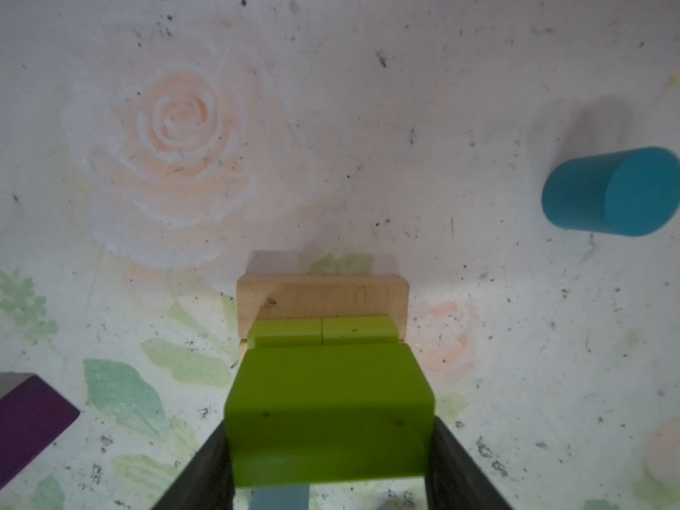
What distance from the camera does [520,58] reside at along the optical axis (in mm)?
126

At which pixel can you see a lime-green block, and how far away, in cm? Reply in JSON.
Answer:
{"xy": [330, 398], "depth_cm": 8.0}

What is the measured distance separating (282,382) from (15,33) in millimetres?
162

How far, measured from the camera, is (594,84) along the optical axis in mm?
130

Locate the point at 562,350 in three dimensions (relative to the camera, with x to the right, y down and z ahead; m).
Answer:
(0.117, 0.047, 0.151)

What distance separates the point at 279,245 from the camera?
0.133 meters

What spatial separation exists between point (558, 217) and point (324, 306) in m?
0.111

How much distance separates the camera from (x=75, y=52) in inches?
4.52

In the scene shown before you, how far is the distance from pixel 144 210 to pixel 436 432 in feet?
0.463

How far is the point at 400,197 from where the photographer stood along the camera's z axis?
0.133m

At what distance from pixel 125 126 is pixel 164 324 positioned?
0.084 meters

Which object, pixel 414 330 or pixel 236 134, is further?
pixel 414 330

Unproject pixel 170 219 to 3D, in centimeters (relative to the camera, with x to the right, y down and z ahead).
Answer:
(-7.7, -1.5, 12.7)

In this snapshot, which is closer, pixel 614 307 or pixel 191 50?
pixel 191 50

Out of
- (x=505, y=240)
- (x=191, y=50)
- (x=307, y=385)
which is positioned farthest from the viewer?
(x=505, y=240)

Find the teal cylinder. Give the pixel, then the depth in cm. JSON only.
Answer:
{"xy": [613, 192], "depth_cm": 10.7}

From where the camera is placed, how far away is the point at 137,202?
0.411 ft

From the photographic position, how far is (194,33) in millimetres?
117

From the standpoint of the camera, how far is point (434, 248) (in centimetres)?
13.8
